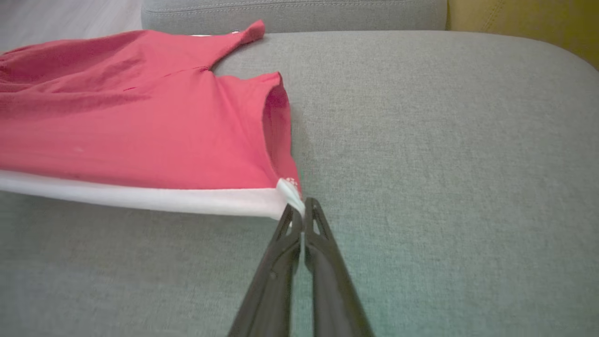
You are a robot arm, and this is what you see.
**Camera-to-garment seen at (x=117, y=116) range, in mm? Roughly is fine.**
~203 millimeters.

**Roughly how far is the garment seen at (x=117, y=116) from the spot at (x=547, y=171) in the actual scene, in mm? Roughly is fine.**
~364 millimeters.

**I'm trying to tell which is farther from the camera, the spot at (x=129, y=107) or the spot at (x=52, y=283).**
The spot at (x=129, y=107).

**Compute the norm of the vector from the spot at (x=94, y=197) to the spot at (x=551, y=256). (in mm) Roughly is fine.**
~313 millimeters.

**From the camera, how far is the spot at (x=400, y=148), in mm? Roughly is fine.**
~185 millimeters.

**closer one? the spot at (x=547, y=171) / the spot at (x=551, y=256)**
The spot at (x=551, y=256).

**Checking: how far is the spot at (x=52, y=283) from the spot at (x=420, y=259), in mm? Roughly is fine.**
~268 millimeters.

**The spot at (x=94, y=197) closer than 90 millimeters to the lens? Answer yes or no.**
No.

